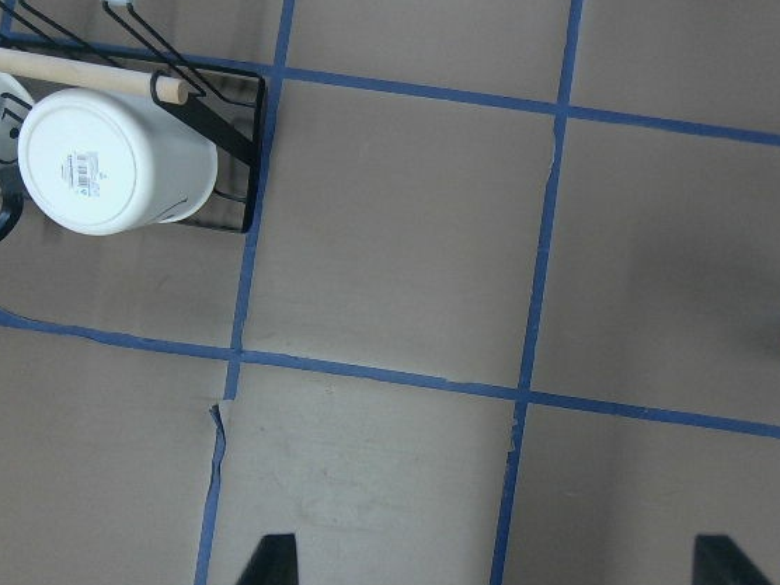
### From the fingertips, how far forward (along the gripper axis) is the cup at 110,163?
9.2 in along the approach axis.

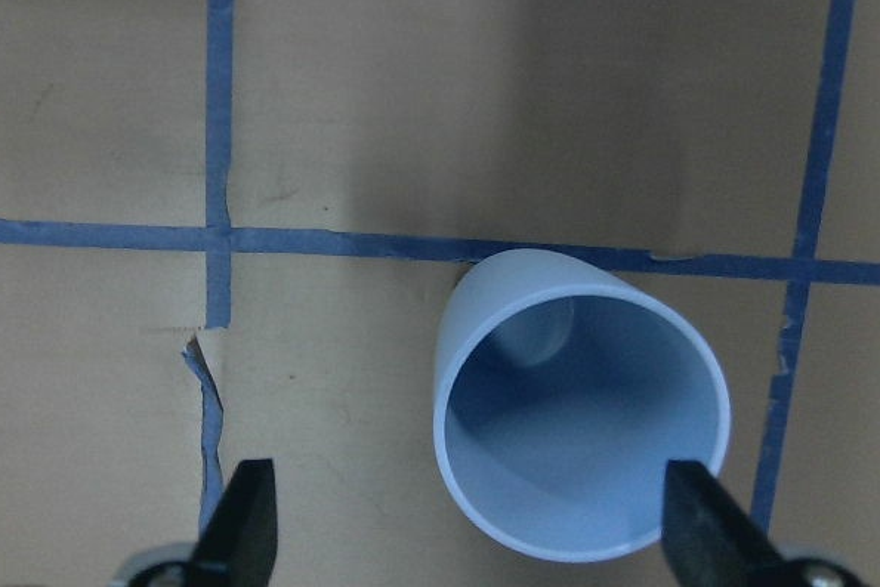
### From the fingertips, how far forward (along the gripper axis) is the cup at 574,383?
4.1 in along the approach axis.

